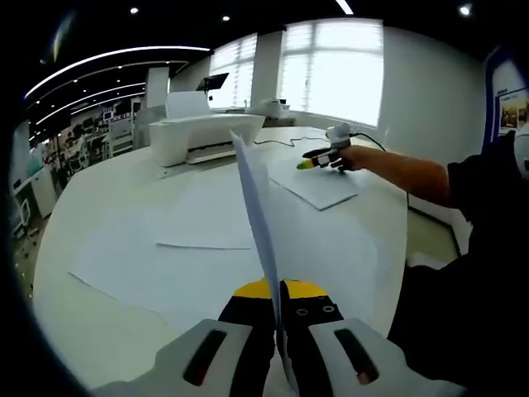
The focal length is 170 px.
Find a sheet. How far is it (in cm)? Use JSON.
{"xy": [326, 188], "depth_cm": 42.9}
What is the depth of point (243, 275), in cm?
19.0
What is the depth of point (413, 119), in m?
1.538
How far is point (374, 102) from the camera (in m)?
1.809
